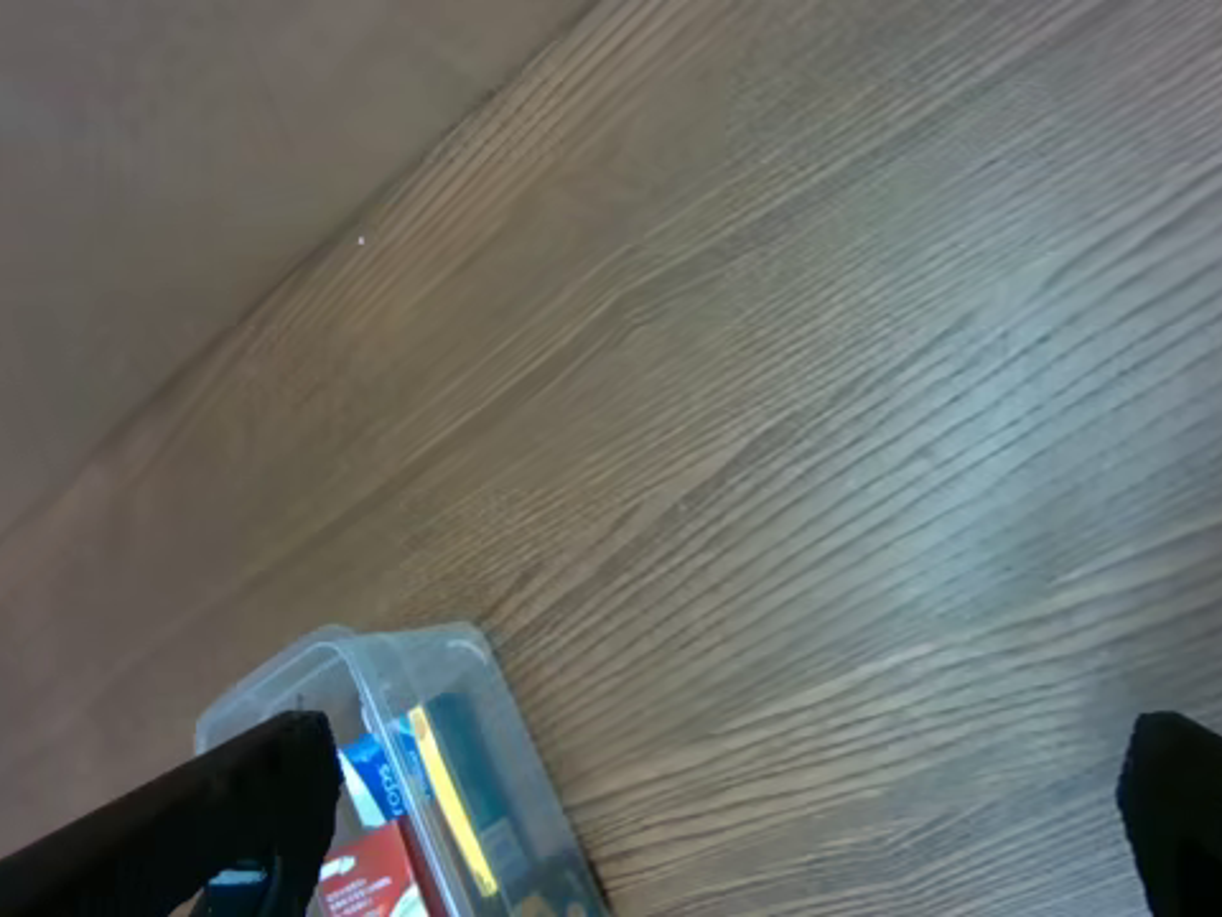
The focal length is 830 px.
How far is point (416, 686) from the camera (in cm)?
42.5
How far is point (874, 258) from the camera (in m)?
0.380
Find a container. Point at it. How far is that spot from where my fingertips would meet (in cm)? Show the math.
Where the fingertips would meet: pixel (716, 758), depth ≈ 9.5 cm
Container: pixel (411, 683), depth ≈ 41.9 cm
Ahead = object depth - fingertip depth = 41.9 - 9.5 = 32.4 cm
Right of the fingertips ≈ -15.6 cm
Down from the fingertips ≈ 8.1 cm
Distance = √(ahead² + right² + down²) = √(32.4² + (-15.6)² + 8.1²) = 36.9 cm
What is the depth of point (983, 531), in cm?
35.9
